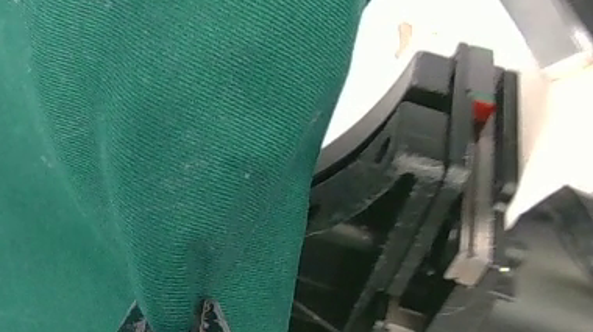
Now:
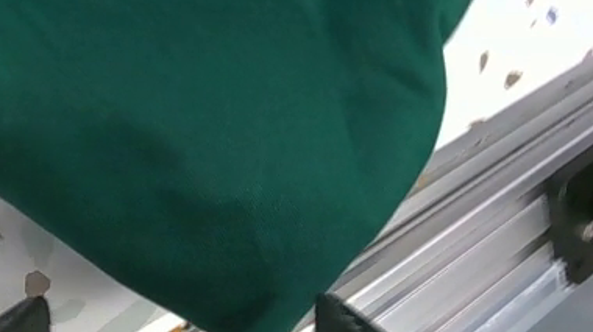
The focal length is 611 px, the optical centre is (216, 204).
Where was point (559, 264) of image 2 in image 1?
out of view
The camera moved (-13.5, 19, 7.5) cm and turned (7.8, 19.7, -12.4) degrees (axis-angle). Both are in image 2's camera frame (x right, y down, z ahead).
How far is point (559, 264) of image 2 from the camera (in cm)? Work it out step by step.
Same point in image 1: out of view, so can't triangulate
Depth ≈ 34.4 cm
